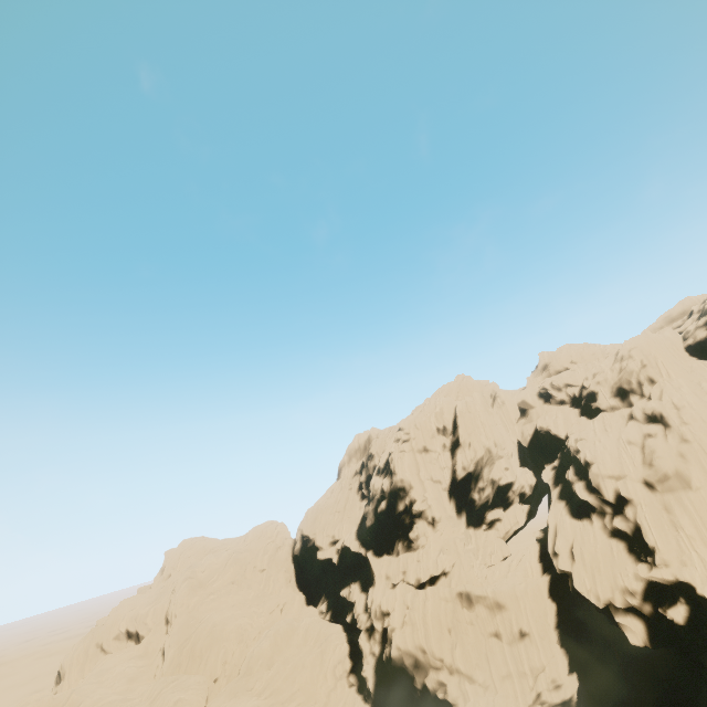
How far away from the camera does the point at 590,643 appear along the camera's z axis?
35.1 meters

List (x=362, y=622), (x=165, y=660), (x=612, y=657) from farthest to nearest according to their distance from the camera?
1. (x=165, y=660)
2. (x=362, y=622)
3. (x=612, y=657)

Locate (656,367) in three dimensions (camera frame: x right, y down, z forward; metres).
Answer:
(38.28, 1.74, 44.62)

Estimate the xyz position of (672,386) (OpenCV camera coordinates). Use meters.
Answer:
(37.13, 3.80, 41.19)

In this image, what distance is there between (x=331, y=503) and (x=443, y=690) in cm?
3257

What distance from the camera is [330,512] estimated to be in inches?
2502

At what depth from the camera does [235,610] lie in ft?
181

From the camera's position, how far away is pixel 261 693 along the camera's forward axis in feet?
138

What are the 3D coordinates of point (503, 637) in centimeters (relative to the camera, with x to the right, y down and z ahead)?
(1581, 3005, 3734)

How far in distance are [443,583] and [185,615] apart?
131 ft

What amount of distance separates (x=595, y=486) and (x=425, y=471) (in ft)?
63.8

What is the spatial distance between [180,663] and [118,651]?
1495 cm

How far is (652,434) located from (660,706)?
939 inches

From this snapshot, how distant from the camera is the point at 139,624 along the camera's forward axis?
55.7m

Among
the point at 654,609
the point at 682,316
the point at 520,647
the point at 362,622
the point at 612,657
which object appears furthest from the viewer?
the point at 682,316

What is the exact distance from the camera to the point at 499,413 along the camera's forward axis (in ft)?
203

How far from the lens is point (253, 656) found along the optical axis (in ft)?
152

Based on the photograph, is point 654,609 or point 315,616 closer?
point 654,609

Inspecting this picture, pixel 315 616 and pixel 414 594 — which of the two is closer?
pixel 414 594

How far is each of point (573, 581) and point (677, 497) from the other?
12918 millimetres

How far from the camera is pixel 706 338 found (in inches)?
1900

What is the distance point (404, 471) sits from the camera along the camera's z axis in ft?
155

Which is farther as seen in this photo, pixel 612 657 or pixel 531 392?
pixel 531 392
